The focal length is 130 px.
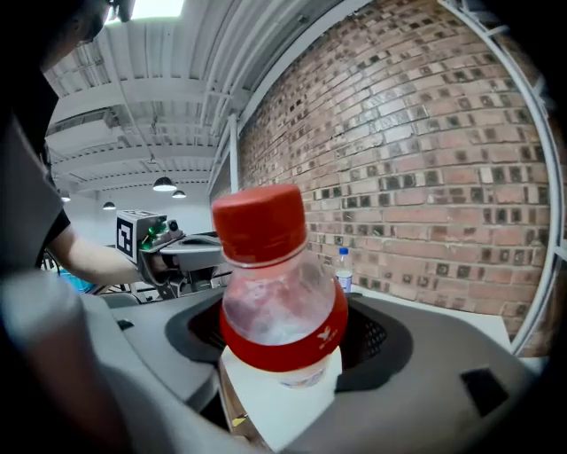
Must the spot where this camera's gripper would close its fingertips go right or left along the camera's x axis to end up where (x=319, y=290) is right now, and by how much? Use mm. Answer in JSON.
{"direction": "right", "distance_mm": 28}

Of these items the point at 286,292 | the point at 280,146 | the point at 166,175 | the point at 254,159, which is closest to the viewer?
the point at 286,292

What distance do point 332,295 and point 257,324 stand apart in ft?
0.158

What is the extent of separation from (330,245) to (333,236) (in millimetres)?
53

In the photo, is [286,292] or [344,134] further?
[344,134]

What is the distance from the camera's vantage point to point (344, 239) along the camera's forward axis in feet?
2.023

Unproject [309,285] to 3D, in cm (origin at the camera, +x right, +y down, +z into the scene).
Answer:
(1.5, 3.6, 7.2)

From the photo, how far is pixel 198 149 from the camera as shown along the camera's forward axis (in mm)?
2752

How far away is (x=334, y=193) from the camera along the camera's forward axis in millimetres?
636

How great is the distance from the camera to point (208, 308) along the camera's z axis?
0.068 metres

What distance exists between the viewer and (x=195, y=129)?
6.813 feet

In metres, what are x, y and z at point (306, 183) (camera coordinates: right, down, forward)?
(0.138, -0.240, 0.782)

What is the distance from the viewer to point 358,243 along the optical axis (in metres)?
0.554

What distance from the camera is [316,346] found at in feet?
0.189

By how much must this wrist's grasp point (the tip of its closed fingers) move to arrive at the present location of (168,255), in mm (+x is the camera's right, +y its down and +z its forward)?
(-155, -8, 44)

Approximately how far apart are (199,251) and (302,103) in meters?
1.021

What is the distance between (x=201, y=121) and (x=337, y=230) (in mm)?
2347

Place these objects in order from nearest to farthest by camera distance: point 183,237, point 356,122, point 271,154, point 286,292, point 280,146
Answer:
1. point 286,292
2. point 183,237
3. point 356,122
4. point 280,146
5. point 271,154

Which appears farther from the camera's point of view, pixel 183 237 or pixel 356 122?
pixel 356 122

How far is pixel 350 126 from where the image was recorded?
19.70 inches

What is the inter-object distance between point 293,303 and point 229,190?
268.7 centimetres

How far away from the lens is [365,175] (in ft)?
1.621

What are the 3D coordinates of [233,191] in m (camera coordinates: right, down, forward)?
(-0.609, -0.391, 1.521)

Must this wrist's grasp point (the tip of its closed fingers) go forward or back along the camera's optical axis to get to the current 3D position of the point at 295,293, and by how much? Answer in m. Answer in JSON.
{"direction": "back", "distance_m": 0.038}

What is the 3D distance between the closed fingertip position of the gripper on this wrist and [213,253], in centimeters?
11.0

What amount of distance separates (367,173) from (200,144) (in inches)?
146.09

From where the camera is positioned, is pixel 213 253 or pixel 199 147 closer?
pixel 213 253
